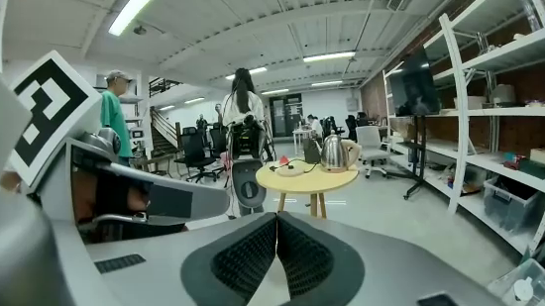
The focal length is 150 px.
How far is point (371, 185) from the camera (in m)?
1.965
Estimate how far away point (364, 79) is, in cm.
500.5
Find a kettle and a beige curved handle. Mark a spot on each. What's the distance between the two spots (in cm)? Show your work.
Kettle: pixel (336, 158), depth ≈ 75.4 cm
Beige curved handle: pixel (347, 143), depth ≈ 73.9 cm
Gap across the image ≈ 10.0 cm
Depth gap = 75.4 − 73.9 = 1.5 cm
Total distance = √(gap across the image² + depth gap²) = √(10.0² + 1.5²) = 10.1 cm
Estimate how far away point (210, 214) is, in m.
0.109
